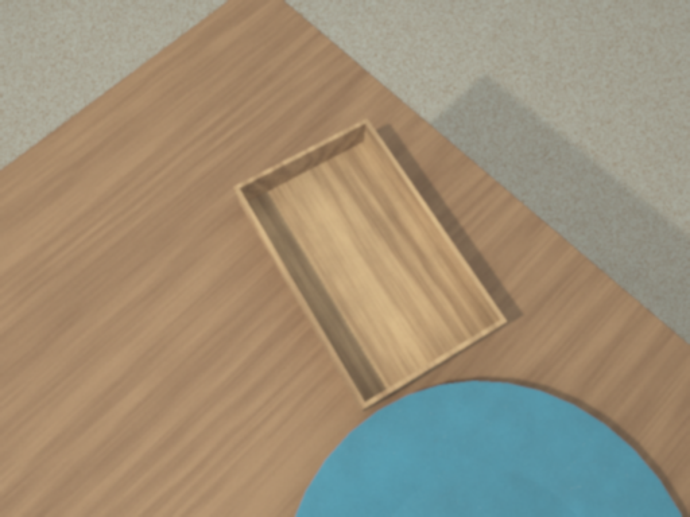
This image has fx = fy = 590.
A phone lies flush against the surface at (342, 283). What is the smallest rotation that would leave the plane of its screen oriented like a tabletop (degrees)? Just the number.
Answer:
0
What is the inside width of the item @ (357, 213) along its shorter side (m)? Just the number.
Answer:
0.108
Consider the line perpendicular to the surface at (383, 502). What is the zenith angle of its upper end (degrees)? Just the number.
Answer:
17
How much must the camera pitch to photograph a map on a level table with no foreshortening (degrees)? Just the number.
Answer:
19
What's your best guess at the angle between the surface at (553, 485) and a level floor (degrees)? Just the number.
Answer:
15
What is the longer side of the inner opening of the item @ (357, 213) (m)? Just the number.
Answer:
0.177
